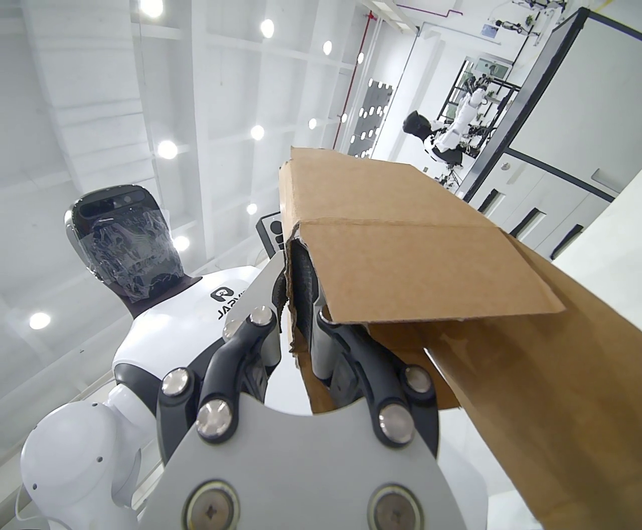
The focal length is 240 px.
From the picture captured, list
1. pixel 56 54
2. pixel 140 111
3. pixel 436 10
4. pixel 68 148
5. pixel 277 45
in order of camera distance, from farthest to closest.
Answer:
pixel 436 10, pixel 277 45, pixel 140 111, pixel 68 148, pixel 56 54

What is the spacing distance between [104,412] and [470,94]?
247.3 cm

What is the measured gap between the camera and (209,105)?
3699 millimetres

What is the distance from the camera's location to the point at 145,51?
9.143ft

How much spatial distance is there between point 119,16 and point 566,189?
12.730 feet

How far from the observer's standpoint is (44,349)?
10.185 ft

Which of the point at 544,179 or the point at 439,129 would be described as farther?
the point at 439,129

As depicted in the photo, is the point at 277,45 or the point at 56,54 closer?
the point at 56,54

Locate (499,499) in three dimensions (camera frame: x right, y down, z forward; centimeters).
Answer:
(64.5, 80.4, 72.1)

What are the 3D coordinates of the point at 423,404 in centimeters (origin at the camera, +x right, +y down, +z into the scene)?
(3.4, 4.3, 7.0)

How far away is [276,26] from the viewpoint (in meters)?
4.07

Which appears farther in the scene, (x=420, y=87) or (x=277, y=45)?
(x=420, y=87)

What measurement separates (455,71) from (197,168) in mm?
6471

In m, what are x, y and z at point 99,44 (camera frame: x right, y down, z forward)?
(-2.107, -2.180, 2.212)

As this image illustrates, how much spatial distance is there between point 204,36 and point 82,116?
1.99 meters

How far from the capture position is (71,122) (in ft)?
7.56

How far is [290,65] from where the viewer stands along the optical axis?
4655mm

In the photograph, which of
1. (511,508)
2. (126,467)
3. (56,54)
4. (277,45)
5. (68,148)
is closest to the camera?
(126,467)

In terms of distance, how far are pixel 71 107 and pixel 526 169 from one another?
3.65 meters

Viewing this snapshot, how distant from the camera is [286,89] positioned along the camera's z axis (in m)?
4.81

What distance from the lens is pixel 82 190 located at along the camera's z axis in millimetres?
2660

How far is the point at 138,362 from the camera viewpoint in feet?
1.08

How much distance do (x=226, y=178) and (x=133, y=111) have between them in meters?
1.86
